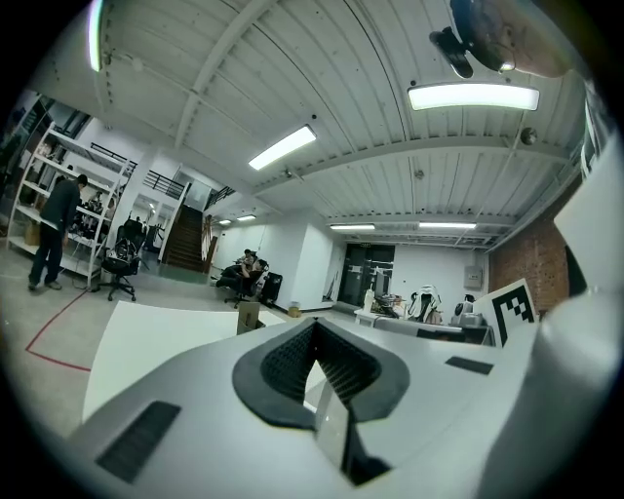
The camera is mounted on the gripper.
Q: Please report the distance between the lens and point (289, 172).
A) 4.1 ft
B) 7.1 ft
C) 21.5 ft
D) 12.3 ft
A: B) 7.1 ft
Q: Is the holder at (250, 318) further back in the scene than point (370, 236)?
A) Yes
B) No
A: B) No
Q: Tell me the distance between the camera and point (376, 193).
A) 38.3 ft
B) 8.9 ft
C) 18.5 ft
A: B) 8.9 ft
Q: If you measured straight from point (376, 193) to the holder at (250, 318) with a ruler, what would you get?
A) 2.4 ft
B) 6.2 ft
C) 9.9 ft
D) 3.9 ft
A: C) 9.9 ft
